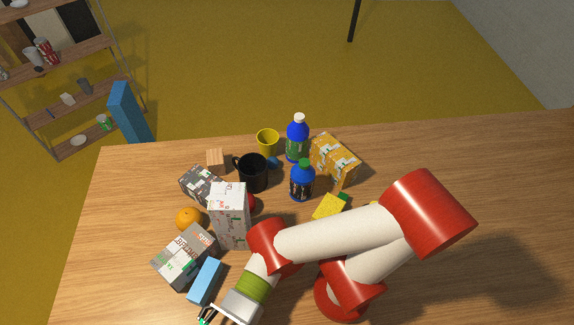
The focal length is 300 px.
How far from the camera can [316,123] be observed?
2.339m

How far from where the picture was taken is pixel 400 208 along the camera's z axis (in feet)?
1.467

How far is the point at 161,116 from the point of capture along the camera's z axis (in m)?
2.323

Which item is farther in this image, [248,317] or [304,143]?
[304,143]

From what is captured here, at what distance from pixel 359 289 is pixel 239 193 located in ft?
0.969

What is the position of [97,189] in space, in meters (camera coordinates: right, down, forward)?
(-0.548, 0.078, 0.854)

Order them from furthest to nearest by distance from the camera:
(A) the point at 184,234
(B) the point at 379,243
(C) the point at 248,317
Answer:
(A) the point at 184,234 > (C) the point at 248,317 > (B) the point at 379,243

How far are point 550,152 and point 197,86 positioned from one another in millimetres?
2372

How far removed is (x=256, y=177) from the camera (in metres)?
0.799

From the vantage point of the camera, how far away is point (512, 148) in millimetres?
1012

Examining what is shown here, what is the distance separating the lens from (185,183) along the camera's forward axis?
79.8cm

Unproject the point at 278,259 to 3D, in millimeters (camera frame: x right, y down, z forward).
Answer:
(-17, 195, 594)

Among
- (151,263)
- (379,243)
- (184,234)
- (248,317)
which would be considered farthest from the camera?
(184,234)

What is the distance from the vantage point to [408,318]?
2.220ft

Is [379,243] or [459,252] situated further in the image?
[459,252]

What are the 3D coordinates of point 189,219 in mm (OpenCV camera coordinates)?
(-245, 144, 741)

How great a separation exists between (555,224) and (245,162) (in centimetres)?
89.9

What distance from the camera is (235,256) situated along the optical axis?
0.750m

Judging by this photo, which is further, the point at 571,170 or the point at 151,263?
the point at 571,170

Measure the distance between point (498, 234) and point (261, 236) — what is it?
665 mm

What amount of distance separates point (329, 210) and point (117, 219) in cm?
57.4

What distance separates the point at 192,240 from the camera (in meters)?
0.697

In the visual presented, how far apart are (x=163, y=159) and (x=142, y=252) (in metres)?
0.300
